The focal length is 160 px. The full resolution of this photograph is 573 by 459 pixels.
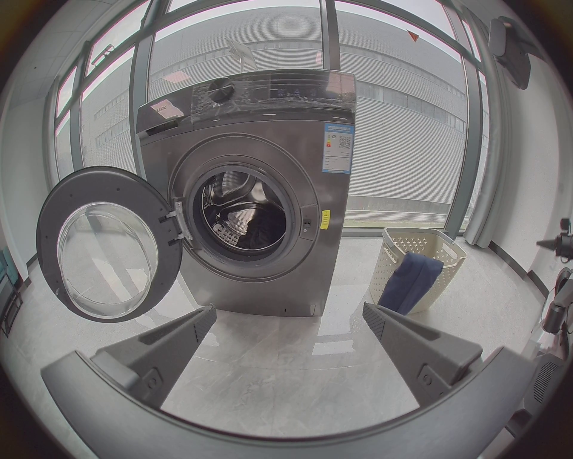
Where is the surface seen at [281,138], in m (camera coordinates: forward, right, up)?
(0.310, -0.010, 0.197)

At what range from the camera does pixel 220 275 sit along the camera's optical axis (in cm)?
51.8

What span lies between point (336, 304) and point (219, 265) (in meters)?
0.56

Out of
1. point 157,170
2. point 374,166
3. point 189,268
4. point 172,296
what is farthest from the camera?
point 374,166

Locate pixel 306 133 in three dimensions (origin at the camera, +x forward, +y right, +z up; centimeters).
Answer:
(30.1, 4.4, 20.5)

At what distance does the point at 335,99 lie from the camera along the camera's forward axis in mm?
255

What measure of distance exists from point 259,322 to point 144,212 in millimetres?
593

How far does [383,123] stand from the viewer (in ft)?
2.92

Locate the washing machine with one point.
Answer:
(256,197)

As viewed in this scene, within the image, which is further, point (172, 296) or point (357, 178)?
point (357, 178)

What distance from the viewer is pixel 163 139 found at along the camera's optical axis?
309mm

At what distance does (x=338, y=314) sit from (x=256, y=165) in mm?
689

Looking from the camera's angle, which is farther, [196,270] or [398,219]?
[398,219]

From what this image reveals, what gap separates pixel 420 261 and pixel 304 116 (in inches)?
21.21

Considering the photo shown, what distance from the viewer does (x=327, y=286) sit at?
518mm

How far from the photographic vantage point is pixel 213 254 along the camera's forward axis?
483mm

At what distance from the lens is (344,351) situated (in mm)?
481

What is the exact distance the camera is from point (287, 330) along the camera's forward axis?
0.58m
